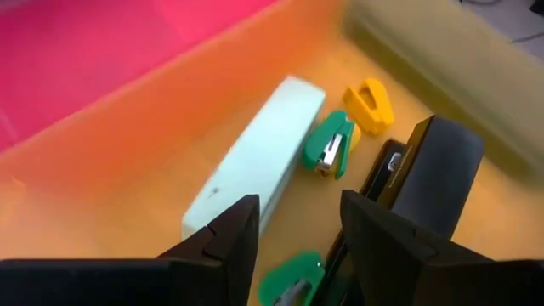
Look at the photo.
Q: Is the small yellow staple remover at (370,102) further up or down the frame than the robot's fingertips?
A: Up
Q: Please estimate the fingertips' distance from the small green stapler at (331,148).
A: Approximately 0.064 meters
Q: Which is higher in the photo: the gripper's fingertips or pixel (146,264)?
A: The gripper's fingertips
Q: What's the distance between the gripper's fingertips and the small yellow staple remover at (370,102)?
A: Approximately 0.126 meters
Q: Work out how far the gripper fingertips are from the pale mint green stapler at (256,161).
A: Approximately 0.031 meters
